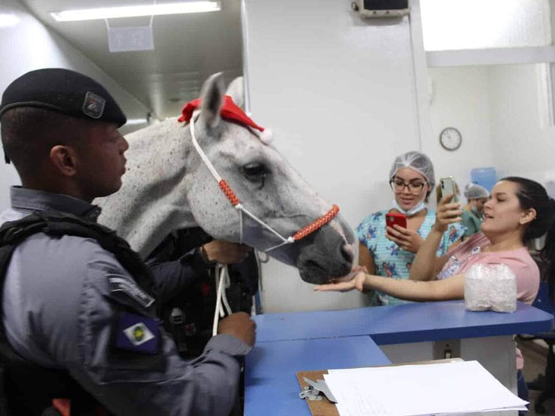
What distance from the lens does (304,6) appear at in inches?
80.0

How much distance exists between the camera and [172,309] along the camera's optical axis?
3.99 feet

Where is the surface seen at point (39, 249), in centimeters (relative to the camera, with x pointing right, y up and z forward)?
(-32, -6, 53)

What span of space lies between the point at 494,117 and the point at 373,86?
3661mm

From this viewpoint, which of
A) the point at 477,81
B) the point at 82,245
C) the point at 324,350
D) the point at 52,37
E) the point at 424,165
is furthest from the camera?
the point at 477,81

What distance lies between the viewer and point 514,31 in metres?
2.19

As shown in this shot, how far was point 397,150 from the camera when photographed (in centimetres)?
208

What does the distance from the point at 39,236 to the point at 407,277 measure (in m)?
1.57

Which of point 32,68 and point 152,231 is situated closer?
point 152,231

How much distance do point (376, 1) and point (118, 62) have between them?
7.27 feet

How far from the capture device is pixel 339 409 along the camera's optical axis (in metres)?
0.77

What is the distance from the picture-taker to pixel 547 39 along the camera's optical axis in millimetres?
2242

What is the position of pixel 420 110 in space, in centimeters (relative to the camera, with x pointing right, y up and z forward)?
(73, 50, 208)

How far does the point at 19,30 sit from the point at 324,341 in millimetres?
2081

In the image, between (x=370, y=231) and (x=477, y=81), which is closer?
(x=370, y=231)

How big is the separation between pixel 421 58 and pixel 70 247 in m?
2.01

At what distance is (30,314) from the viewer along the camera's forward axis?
505 millimetres

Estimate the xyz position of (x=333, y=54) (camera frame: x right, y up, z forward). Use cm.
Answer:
(28, 77, 205)

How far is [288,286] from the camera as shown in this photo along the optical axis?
2057mm

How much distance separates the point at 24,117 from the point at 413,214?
1.68 m

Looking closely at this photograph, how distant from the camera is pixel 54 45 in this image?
7.98ft

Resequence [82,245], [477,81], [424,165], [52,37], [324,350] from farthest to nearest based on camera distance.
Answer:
1. [477,81]
2. [52,37]
3. [424,165]
4. [324,350]
5. [82,245]

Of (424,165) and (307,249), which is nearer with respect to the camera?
(307,249)
